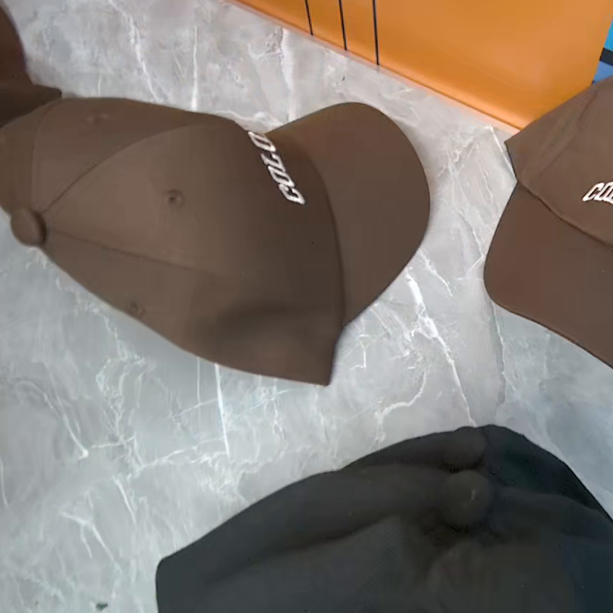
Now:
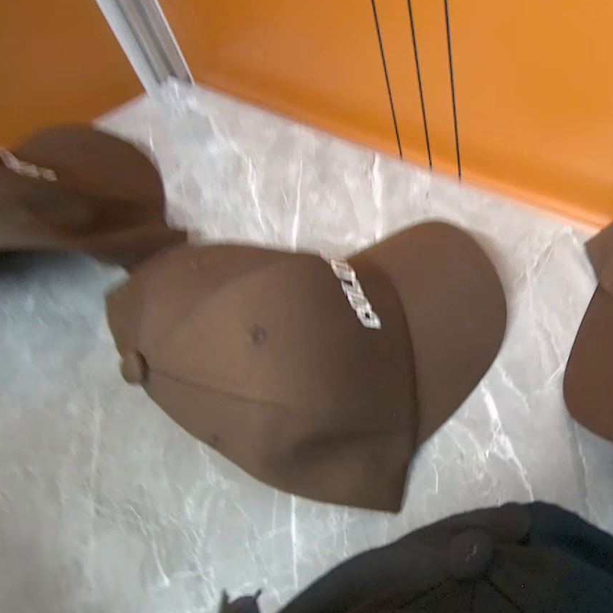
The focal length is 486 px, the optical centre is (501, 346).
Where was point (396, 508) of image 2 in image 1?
[325, 381]
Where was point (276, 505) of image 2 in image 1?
[200, 379]
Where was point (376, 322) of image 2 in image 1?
[300, 199]
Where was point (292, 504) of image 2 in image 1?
[217, 378]
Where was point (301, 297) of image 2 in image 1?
[220, 163]
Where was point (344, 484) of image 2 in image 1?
[273, 356]
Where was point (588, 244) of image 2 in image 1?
[508, 143]
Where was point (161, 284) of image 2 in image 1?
[51, 138]
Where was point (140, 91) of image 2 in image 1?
out of view
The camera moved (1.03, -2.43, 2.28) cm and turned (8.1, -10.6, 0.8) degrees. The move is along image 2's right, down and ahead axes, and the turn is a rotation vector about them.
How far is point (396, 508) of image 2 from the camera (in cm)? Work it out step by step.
Match in image 1: (325, 381)
Lens distortion: small, but non-square pixels can throw off triangulation
Estimated depth ≈ 28.0 cm
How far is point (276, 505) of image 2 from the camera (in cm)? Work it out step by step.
Match in image 1: (200, 379)
Lens distortion: small, but non-square pixels can throw off triangulation
Estimated depth ≈ 28.5 cm
